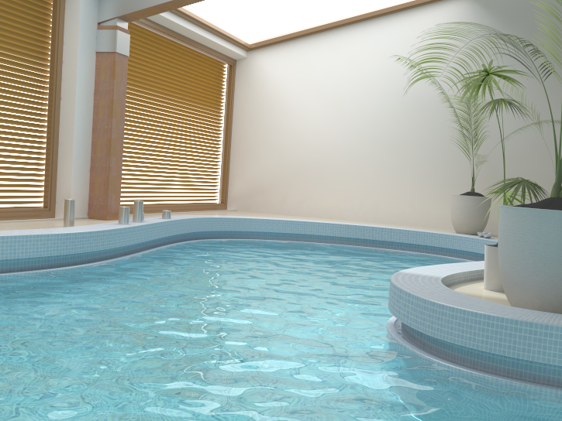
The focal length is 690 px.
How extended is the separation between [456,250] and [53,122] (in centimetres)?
579

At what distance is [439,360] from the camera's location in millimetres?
3861

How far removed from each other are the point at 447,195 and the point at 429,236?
2597mm

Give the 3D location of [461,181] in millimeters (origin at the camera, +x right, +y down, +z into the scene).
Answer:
(3269, -526, 12370)

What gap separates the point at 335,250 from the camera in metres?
9.80

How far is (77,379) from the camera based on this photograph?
3.12 m

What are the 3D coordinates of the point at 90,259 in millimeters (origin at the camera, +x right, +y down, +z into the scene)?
(-1903, 493, 6910)

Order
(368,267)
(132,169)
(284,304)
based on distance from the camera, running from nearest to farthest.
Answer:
(284,304), (368,267), (132,169)

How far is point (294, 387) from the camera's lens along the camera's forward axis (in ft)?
10.5

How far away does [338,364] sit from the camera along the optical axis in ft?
12.0

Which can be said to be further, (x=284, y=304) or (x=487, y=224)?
(x=487, y=224)

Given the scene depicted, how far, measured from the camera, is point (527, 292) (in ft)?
13.1

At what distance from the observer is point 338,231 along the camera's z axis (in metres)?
10.6

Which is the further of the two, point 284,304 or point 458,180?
point 458,180

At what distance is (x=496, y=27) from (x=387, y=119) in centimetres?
248

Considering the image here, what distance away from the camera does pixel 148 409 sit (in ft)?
9.18

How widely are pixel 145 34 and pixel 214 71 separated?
260cm

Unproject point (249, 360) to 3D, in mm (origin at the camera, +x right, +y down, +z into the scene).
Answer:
(-168, 795, 3635)

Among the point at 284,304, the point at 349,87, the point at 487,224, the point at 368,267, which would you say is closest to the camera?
the point at 284,304

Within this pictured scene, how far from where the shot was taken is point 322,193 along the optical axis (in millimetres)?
13261

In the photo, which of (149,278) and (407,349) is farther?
(149,278)

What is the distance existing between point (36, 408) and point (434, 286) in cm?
263

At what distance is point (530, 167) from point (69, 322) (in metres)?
9.69
